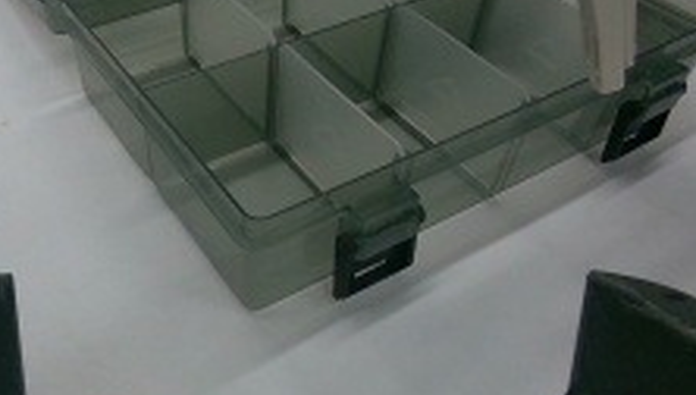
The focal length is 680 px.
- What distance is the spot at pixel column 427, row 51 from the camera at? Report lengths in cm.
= 23.5
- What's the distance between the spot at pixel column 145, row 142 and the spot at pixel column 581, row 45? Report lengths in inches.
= 5.9
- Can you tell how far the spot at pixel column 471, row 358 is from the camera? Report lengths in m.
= 0.194
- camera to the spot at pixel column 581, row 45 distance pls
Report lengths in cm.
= 24.9
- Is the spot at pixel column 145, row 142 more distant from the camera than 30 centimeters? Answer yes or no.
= no
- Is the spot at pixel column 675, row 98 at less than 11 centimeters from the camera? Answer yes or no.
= no
